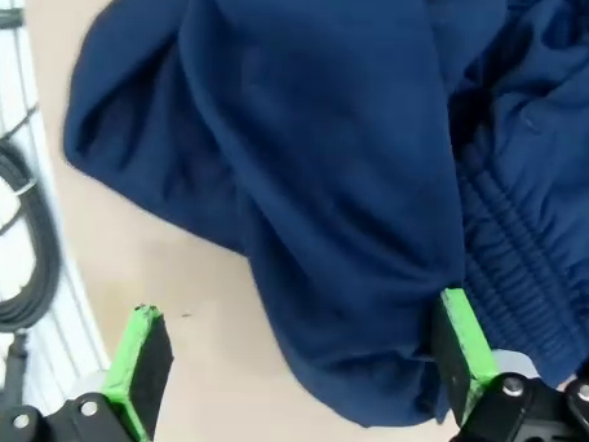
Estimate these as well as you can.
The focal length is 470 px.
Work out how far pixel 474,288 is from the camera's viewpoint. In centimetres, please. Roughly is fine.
14 centimetres

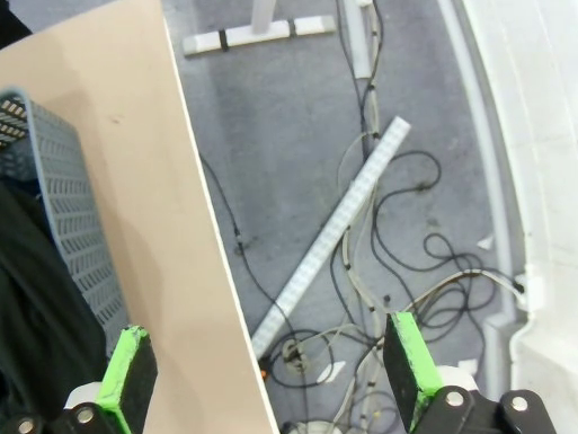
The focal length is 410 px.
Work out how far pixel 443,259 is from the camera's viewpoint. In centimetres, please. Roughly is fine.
140 centimetres

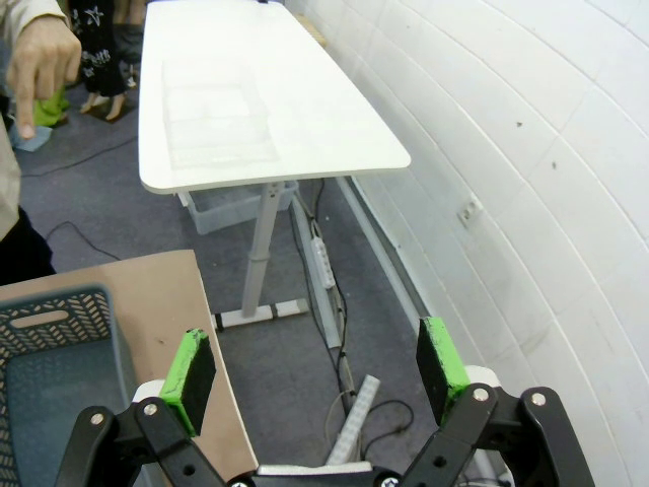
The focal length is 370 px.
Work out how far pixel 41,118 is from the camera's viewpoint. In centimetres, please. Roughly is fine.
176 centimetres

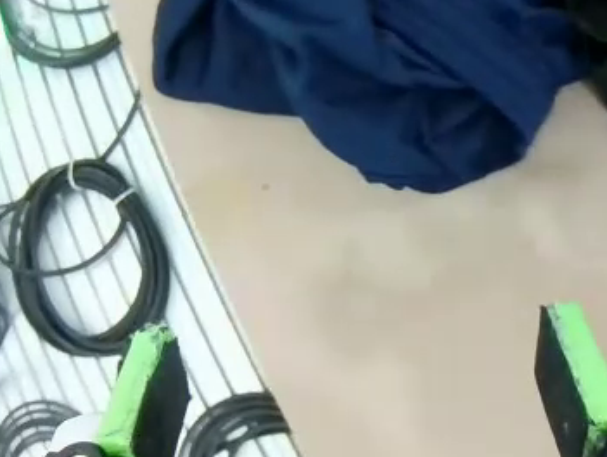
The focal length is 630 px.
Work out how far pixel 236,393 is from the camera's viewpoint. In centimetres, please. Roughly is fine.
54 centimetres

